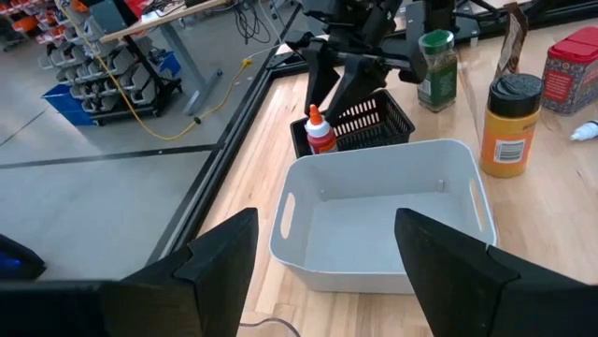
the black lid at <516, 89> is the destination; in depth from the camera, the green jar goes closer
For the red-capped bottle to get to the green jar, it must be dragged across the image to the right.
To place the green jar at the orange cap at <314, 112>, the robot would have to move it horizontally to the left in the image.
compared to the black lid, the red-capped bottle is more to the left in this shot.
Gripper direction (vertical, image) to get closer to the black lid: up.
